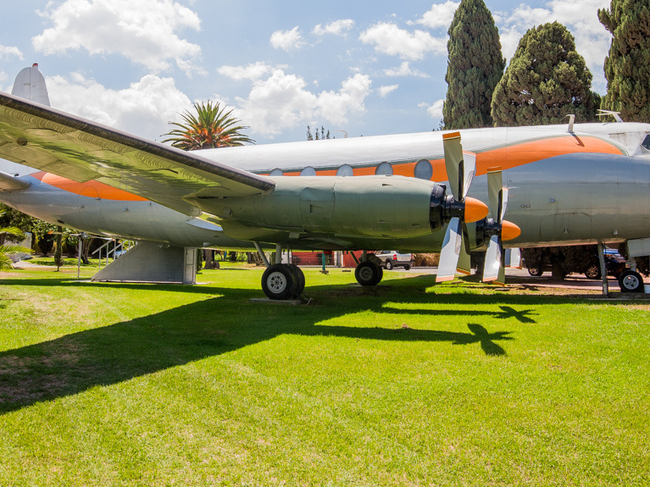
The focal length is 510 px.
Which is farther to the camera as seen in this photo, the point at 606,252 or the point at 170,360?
the point at 606,252

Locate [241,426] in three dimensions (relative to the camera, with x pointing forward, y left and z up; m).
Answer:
(4.45, 0.73, -1.55)

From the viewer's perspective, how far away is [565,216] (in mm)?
12307

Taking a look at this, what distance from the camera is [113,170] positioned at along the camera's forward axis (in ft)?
31.2

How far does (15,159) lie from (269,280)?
5902mm

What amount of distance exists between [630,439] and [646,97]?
1975 cm

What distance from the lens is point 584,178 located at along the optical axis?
12122 millimetres

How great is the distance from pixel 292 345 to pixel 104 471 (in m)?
4.00

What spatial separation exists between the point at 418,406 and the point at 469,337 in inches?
131

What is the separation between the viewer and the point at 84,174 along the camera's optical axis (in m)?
10.2

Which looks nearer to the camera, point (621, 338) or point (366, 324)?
point (621, 338)

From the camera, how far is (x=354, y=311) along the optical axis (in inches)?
423

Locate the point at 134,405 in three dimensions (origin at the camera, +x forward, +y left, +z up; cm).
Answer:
(481, 181, -152)

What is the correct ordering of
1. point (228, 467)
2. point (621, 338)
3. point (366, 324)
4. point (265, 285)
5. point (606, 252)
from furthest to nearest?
point (606, 252) > point (265, 285) > point (366, 324) > point (621, 338) > point (228, 467)

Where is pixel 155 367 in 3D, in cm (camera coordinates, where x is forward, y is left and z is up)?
(608, 204, -147)

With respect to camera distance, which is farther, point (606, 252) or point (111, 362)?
point (606, 252)

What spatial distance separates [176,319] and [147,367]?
3471 millimetres

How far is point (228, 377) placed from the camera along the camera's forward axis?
19.0ft

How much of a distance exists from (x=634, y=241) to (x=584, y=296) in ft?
5.88

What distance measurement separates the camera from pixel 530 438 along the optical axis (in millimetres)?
4353

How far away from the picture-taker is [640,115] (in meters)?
20.3

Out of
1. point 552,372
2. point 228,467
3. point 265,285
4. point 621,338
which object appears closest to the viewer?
point 228,467

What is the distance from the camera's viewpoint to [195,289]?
15829mm
